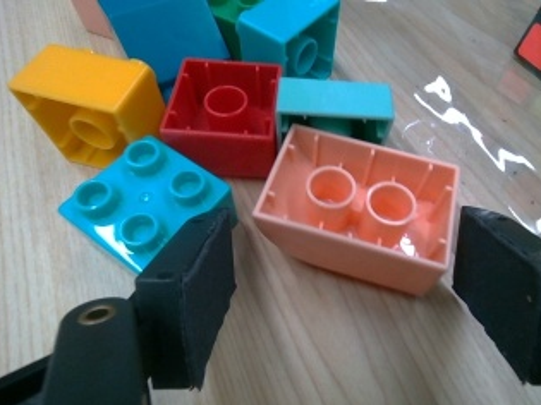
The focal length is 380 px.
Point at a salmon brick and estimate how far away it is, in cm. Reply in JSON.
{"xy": [361, 217], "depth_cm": 10.0}
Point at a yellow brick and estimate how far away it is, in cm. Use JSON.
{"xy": [86, 103], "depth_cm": 9.7}
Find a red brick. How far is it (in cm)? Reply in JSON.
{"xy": [225, 115], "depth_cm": 10.8}
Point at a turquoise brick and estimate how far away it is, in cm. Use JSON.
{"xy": [143, 210], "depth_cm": 9.4}
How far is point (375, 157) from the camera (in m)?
0.101
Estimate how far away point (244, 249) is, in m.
0.111
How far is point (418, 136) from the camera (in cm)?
13.7
